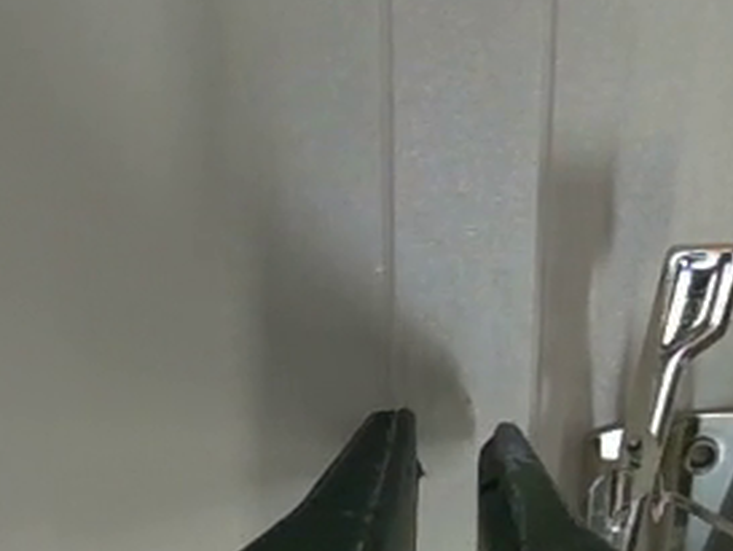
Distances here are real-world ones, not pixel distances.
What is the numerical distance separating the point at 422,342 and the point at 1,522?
0.055 metres

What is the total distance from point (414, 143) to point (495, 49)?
0.015m

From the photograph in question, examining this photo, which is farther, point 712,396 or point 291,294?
point 712,396

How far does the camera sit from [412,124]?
0.138 m

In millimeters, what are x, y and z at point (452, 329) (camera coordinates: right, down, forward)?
(11, 7, 149)

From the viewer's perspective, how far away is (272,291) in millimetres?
139

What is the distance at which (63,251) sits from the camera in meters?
0.131

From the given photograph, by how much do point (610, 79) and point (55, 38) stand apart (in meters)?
0.065

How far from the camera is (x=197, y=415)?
14.1 cm

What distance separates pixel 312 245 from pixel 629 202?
42 millimetres

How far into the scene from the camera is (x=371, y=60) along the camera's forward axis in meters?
0.134

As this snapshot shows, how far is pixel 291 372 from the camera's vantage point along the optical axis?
0.143 m

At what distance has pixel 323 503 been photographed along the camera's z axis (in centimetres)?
11.1

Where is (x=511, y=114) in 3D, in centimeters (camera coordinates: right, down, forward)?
(1.8, -2.0, 14.1)

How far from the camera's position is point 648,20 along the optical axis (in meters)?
0.141

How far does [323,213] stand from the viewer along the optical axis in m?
0.138

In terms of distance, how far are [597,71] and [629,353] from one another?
3.9 centimetres

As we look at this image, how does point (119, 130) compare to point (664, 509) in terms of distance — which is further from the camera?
point (664, 509)

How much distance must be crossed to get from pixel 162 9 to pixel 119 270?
2.9 cm

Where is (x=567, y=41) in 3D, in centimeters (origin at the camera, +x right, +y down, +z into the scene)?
(2.5, -2.8, 14.0)

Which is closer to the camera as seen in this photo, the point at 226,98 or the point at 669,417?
the point at 226,98
